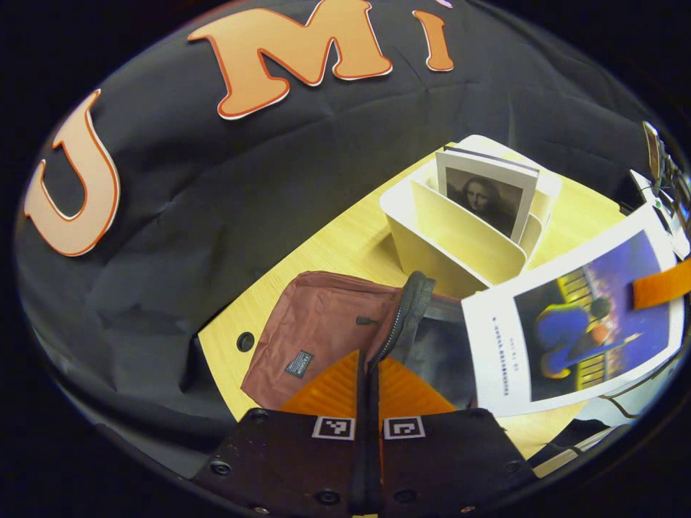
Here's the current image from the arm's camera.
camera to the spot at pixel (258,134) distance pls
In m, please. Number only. 0.331
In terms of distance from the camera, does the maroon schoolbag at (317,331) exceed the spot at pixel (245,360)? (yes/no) no
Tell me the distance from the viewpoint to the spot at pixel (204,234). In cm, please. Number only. 39.8
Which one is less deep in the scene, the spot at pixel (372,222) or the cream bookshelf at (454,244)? cream bookshelf at (454,244)
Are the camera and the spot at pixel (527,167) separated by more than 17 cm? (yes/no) yes
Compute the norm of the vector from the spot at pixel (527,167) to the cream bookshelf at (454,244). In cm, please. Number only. 22.4
